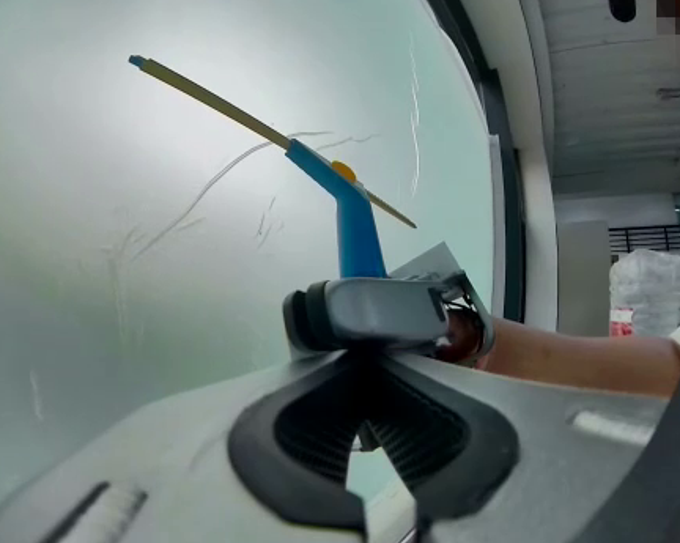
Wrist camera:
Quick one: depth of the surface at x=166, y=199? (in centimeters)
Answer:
Approx. 13 cm
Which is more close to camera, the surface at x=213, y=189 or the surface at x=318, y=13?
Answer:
The surface at x=213, y=189
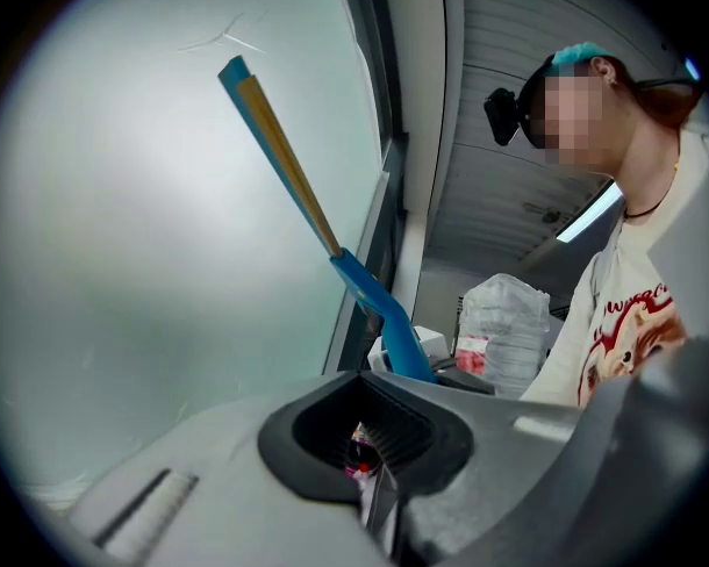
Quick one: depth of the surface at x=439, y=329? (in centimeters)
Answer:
Approx. 150 cm
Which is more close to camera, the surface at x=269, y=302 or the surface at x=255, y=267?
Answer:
The surface at x=255, y=267
